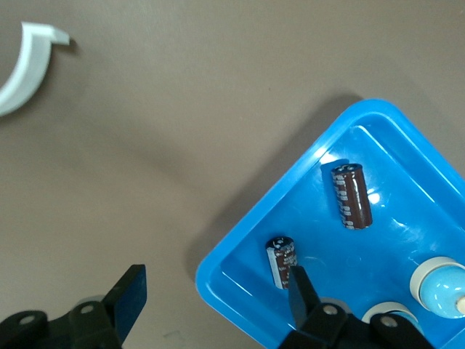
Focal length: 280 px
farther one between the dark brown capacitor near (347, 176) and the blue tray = blue tray
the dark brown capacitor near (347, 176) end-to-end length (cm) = 6.5
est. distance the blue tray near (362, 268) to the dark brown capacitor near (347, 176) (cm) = 12.3
